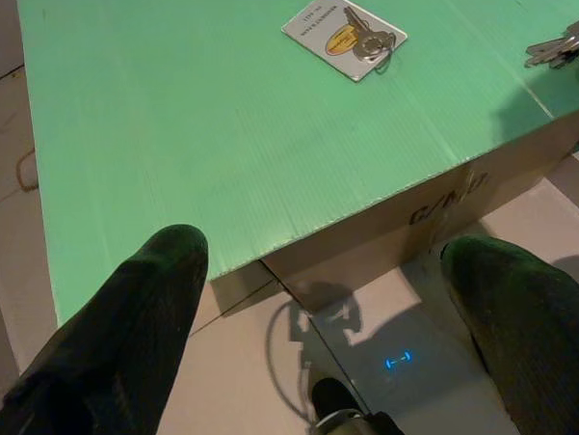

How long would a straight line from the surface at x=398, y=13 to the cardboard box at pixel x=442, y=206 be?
about 281 mm

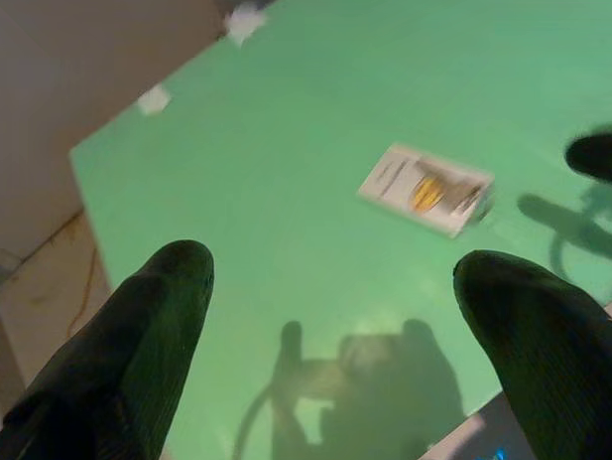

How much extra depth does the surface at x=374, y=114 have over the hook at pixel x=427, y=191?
about 56 mm

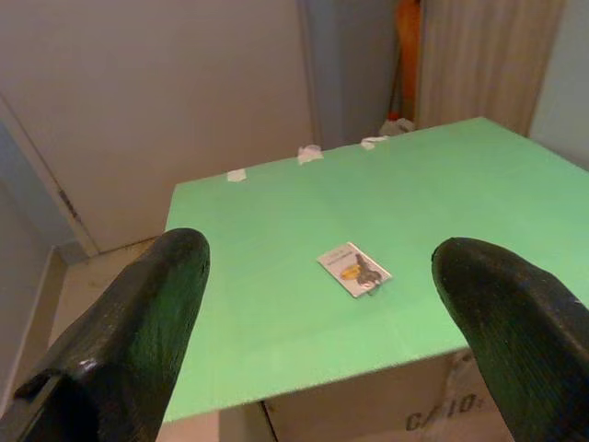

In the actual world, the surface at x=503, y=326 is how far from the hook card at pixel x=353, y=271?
about 355 mm

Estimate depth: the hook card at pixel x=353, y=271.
about 426 mm

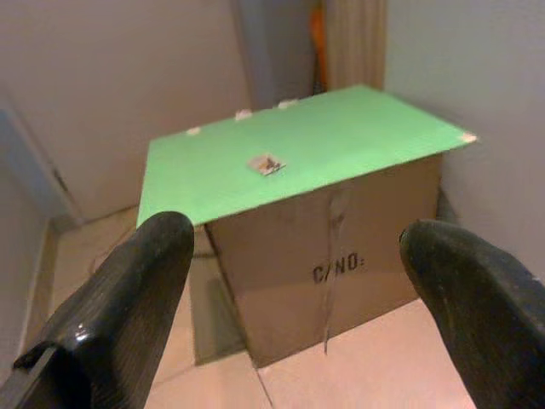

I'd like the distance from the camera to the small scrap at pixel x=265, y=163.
about 661 mm

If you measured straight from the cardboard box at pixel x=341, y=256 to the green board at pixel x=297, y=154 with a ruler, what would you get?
about 243 mm

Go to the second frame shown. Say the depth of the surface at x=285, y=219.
about 316 mm

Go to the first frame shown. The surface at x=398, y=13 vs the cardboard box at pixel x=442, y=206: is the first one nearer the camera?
yep

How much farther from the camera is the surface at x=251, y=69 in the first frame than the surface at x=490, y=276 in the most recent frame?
208 mm

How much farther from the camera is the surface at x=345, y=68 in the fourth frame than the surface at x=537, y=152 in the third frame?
611 mm

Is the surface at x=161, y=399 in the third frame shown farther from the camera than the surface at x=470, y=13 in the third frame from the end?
nope

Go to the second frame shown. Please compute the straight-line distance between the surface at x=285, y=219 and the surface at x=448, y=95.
about 165 mm

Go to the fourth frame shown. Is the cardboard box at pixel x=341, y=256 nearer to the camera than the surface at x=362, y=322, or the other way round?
the cardboard box at pixel x=341, y=256

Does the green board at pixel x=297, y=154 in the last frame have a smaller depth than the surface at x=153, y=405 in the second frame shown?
nope

